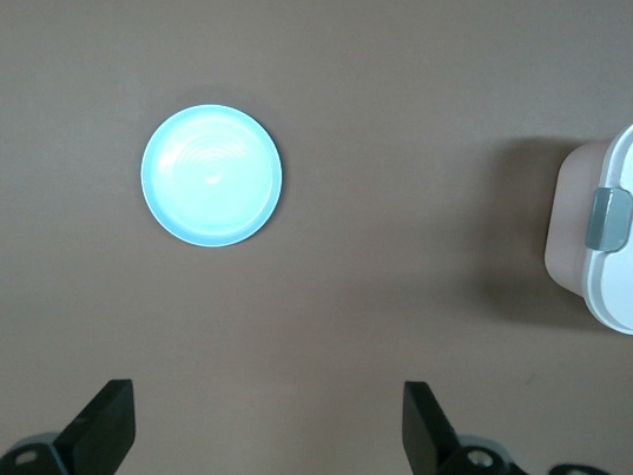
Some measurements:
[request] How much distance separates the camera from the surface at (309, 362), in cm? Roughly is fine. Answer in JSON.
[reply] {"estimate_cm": 65}
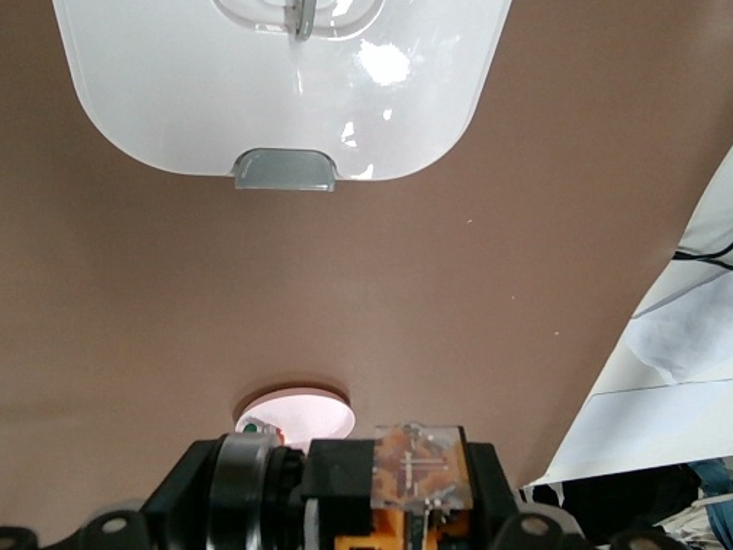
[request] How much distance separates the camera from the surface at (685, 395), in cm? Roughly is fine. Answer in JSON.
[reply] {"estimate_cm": 106}
